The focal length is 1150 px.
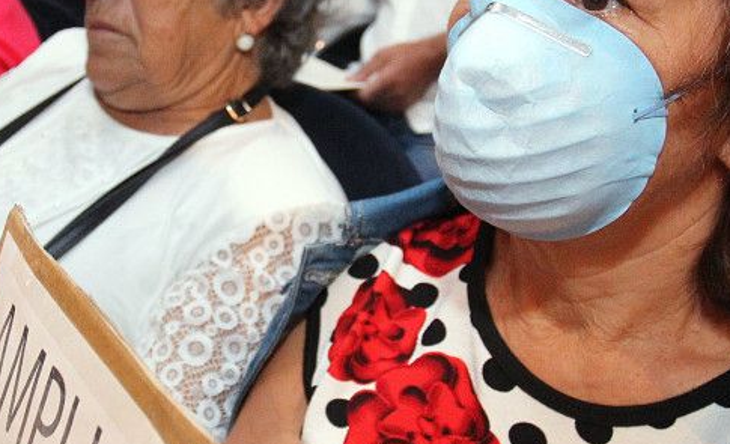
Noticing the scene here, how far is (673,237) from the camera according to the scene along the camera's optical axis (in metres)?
1.20

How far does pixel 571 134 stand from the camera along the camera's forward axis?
3.42ft

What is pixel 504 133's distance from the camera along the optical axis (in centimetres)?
105

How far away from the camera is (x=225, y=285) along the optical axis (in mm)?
1548

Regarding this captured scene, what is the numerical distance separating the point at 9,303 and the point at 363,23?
8.47ft

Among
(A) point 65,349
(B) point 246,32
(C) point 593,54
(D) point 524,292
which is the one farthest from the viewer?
(B) point 246,32

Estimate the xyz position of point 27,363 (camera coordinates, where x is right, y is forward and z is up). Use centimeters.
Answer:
(-27, 91, -11)

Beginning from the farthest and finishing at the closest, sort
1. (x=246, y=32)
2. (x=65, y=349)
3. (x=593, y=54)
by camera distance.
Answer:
(x=246, y=32) > (x=593, y=54) > (x=65, y=349)

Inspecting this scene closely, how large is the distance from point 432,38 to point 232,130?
4.44ft

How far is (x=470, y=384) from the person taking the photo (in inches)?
49.2

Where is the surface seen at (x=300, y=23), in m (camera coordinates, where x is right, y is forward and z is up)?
(-0.11, 1.96, 0.34)

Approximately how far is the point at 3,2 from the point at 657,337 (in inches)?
67.8

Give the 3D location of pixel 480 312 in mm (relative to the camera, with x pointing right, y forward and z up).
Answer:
(127, 1291, -99)

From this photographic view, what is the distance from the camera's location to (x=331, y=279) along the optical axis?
4.68 feet

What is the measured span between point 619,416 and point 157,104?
97cm

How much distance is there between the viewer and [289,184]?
5.52ft

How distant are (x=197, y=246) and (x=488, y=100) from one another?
71 centimetres

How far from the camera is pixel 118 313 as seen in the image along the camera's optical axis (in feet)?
5.51

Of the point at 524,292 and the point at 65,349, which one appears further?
the point at 524,292

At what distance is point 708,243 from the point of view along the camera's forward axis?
3.97 ft

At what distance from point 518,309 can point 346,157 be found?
2.29ft
